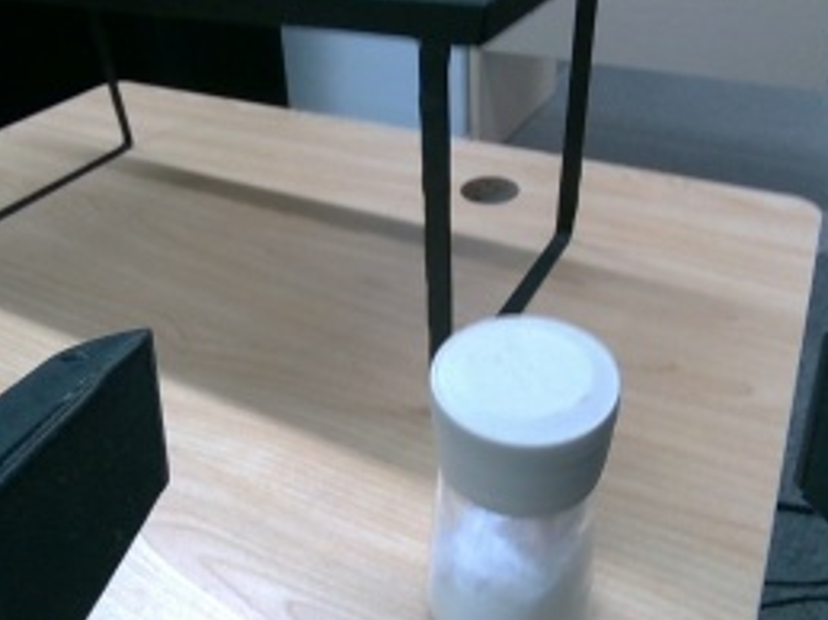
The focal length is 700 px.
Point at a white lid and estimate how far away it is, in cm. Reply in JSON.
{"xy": [525, 381], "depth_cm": 19.7}
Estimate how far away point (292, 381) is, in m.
0.395
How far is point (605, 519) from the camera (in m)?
0.310
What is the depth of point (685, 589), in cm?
28.1
